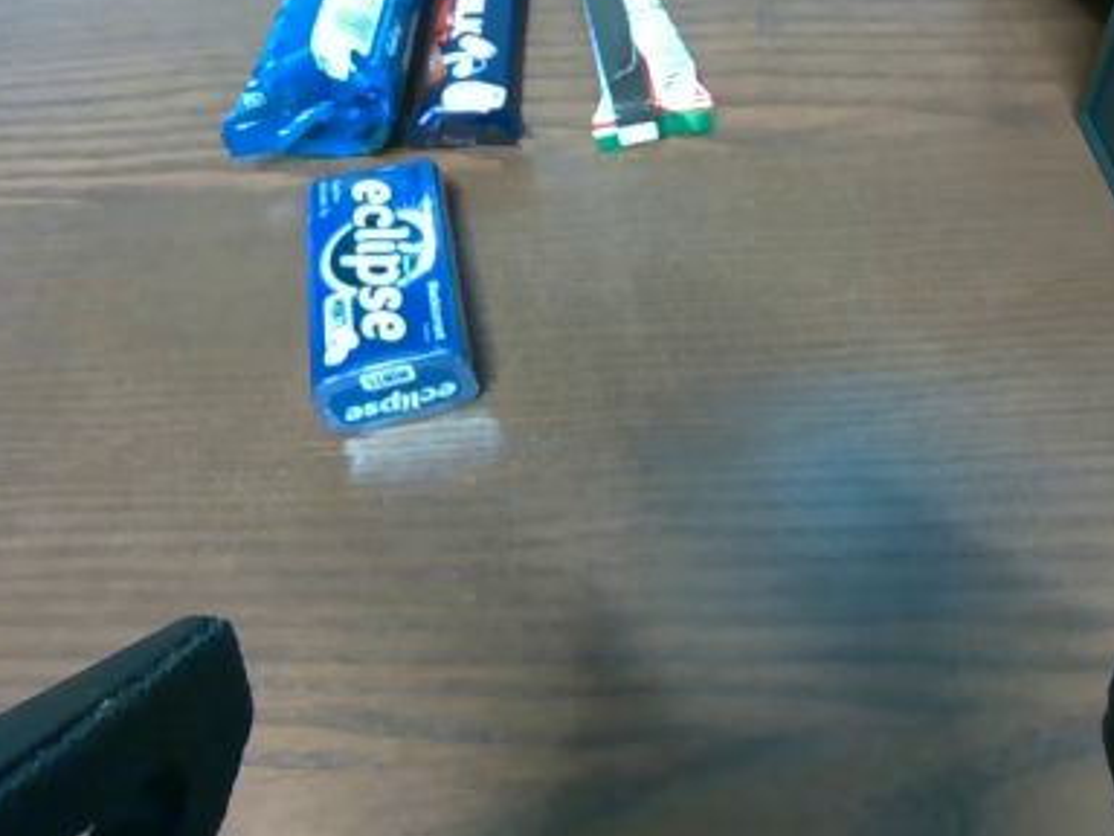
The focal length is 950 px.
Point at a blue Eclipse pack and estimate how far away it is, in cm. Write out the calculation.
Position in the image: (393, 364)
Opposite edges: (312, 308), (455, 283)
Size in pixels = √((455 - 312)² + (308 - 283)²) = 145 px
True size ≈ 3.7 cm
Distance = focal length · true size / size in pixels = 950 · 3.7 / 145 = 24.2 cm
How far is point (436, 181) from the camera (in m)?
0.271
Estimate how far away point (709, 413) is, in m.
0.246
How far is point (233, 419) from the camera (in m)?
0.253
